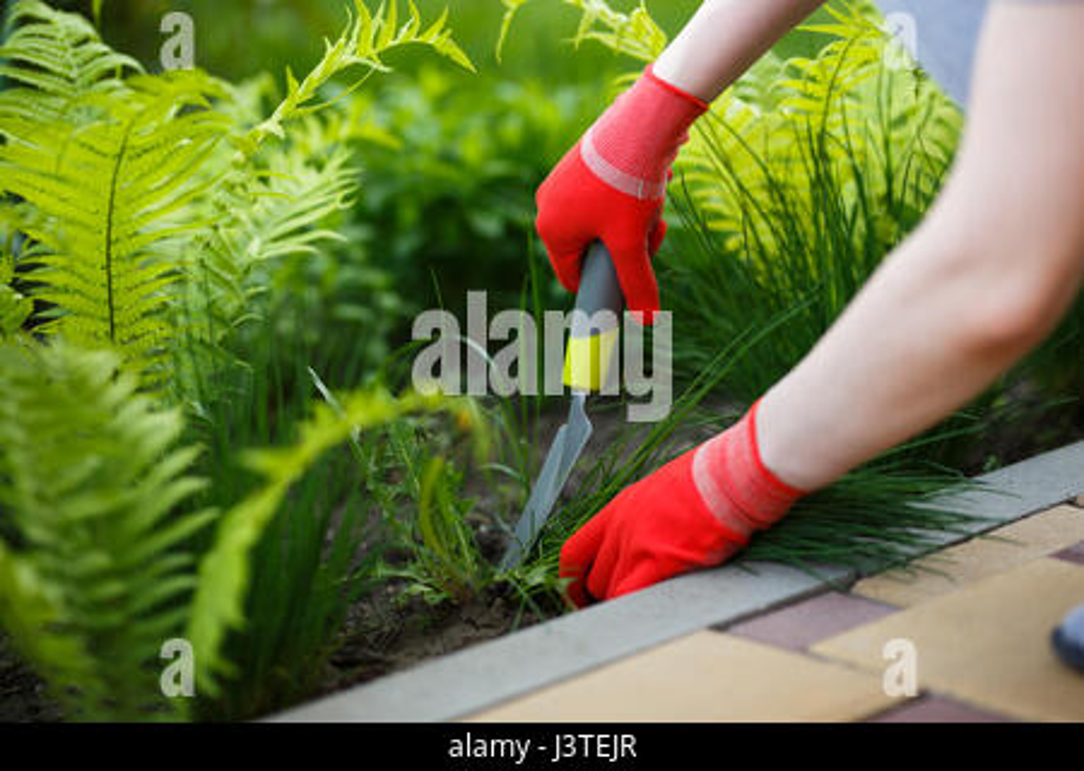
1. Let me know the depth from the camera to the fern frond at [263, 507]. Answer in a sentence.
Its depth is about 82.4 cm.
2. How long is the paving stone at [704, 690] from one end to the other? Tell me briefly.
Looks like 20.4 cm.
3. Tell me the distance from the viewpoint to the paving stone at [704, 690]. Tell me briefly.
Depth: 90.4 cm.
